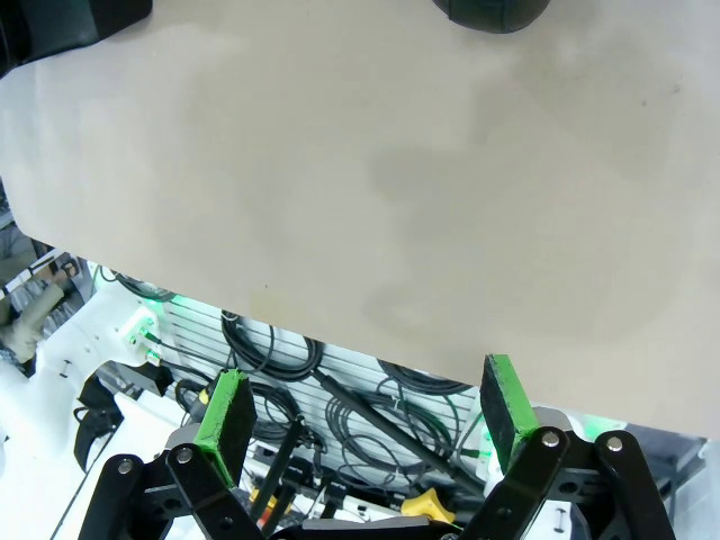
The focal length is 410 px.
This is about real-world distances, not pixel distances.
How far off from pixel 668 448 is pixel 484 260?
1888 mm

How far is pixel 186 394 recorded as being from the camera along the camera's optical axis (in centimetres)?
89.0

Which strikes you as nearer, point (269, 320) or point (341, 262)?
point (341, 262)

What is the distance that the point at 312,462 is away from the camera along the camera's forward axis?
806 millimetres

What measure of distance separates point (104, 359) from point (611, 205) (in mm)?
815

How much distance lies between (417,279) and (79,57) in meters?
0.426

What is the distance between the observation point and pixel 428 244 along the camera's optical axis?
306mm

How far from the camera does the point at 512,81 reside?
0.724ft

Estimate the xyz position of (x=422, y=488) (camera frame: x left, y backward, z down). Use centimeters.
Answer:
(-12.0, -73.7, 41.6)

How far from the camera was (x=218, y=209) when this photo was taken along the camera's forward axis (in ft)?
1.187

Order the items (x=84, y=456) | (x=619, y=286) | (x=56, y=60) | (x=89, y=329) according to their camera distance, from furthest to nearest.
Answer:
(x=84, y=456)
(x=89, y=329)
(x=56, y=60)
(x=619, y=286)

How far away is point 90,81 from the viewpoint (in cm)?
33.0

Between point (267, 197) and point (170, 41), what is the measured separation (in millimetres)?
167

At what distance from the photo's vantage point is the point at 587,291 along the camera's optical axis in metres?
0.277

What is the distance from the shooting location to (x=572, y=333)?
30.0 cm

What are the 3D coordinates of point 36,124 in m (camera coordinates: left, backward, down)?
(0.444, -0.399, -0.213)

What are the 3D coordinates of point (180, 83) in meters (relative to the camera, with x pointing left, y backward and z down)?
(0.157, -0.300, -0.170)

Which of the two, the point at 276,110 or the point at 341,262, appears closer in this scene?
the point at 276,110

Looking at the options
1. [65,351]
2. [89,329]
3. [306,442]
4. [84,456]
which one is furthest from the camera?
[84,456]

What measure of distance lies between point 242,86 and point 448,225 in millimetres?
192

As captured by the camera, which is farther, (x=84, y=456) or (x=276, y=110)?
(x=84, y=456)

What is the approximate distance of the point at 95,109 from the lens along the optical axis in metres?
0.349

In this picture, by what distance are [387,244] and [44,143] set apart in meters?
0.487
